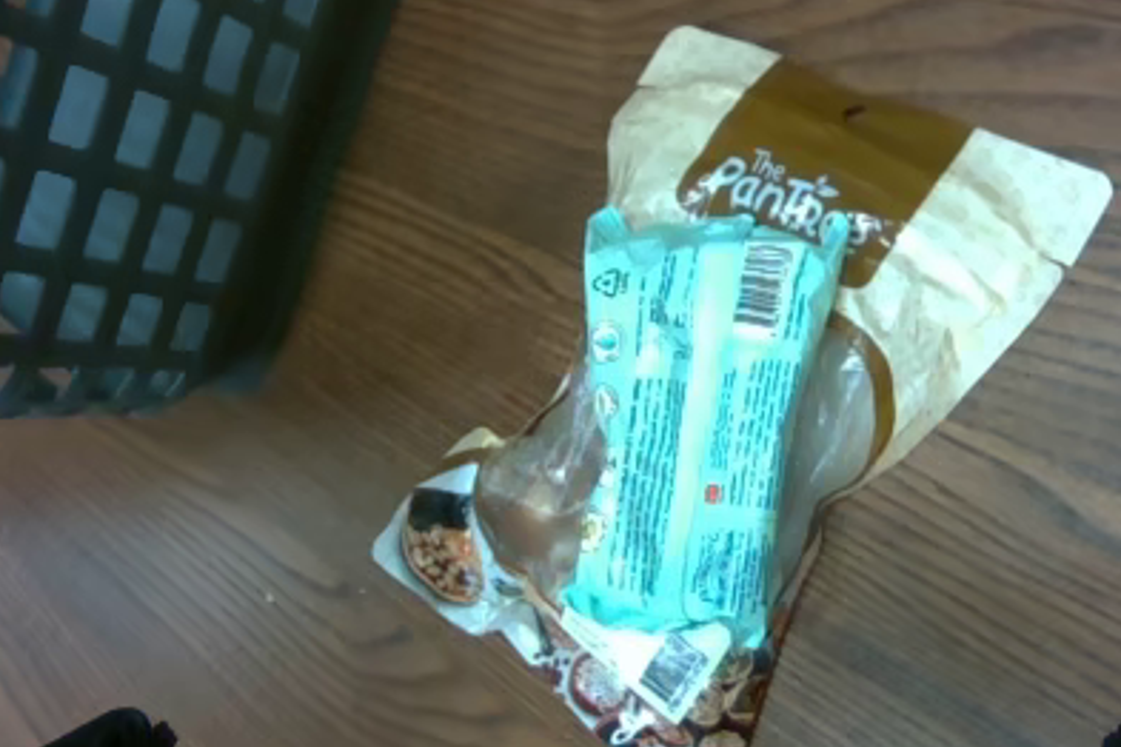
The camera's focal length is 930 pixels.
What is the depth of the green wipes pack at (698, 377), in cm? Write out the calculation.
True size ≈ 11.8 cm
Endpoints: (665, 629), (719, 222)
Size in the image = sqrt((719 - 665)^2 + (629 - 222)^2) = 411 px
Depth = focal length * true size / size in the image = 930 * 11.8 / 411 = 26.7 cm
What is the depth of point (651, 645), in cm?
28.1
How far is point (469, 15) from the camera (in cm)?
38.3
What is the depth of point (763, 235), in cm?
26.7
